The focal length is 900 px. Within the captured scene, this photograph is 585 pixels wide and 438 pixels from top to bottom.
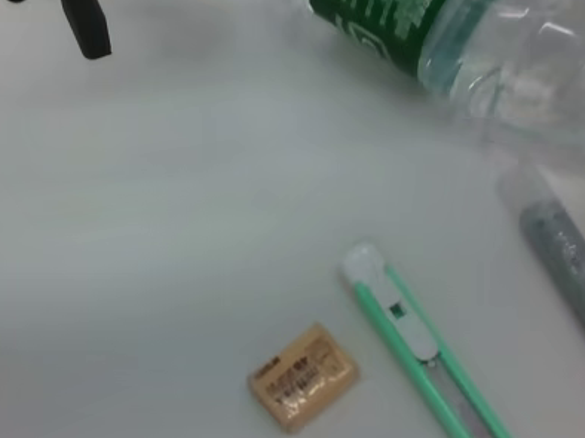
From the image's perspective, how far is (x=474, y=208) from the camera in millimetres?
335

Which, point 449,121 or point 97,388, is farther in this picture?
point 449,121

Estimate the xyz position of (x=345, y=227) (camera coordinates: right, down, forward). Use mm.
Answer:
(20, 3, 334)

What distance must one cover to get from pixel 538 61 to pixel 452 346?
10.1 centimetres

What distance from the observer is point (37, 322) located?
1.066 feet

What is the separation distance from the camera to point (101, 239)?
339 mm

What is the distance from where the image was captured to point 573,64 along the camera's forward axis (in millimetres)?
310

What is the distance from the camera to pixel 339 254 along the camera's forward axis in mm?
330

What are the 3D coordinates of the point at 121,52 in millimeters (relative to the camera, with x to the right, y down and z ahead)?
(-73, -71, 382)

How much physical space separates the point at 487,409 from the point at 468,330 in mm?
30

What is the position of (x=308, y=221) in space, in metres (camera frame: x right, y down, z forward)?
(0.006, 0.001, 0.337)

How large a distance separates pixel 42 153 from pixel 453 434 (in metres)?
0.19

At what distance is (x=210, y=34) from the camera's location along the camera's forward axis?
1.255 ft

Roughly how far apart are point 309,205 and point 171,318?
6.7cm

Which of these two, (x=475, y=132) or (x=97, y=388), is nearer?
(x=97, y=388)

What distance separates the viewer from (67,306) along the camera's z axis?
32.7 centimetres

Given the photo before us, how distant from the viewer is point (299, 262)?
32.9 centimetres

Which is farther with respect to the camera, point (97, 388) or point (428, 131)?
point (428, 131)

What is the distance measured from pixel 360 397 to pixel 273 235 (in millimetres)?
69

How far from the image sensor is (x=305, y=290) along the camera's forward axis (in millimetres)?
324

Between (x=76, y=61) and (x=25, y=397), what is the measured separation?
147mm
